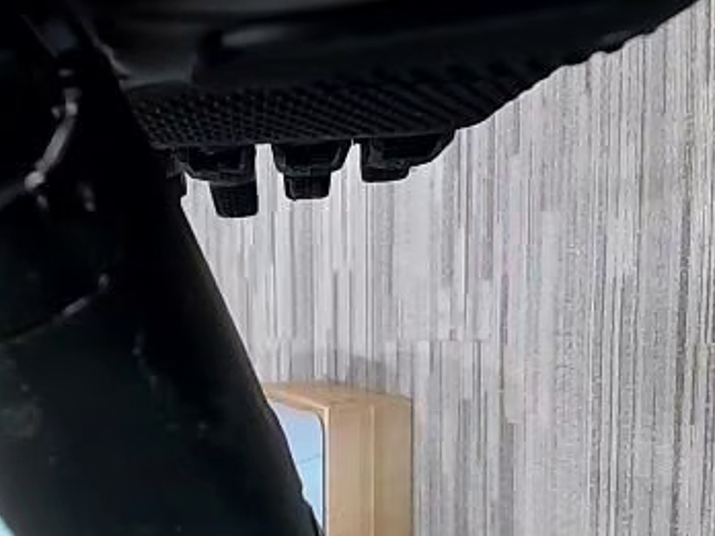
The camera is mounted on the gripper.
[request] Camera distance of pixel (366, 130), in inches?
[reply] 3.4 inches
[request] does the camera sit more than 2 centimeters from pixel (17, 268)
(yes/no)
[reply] yes
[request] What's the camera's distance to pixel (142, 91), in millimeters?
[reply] 67 millimeters
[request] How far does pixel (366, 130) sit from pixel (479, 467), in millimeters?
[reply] 1014 millimeters
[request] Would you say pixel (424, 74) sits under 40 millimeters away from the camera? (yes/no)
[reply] no
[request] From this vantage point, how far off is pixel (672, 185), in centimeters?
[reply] 79.5 centimeters
